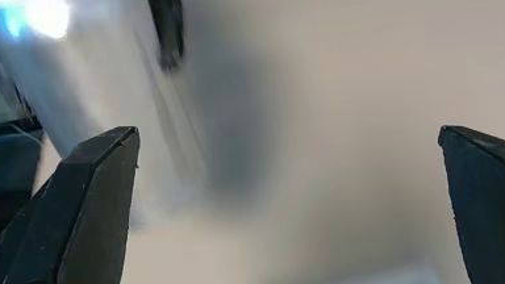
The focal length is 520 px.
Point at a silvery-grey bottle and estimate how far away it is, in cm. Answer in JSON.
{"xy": [67, 23], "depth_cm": 15.4}
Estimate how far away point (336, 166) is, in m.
0.35
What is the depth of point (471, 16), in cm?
45.6
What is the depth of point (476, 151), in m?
0.11
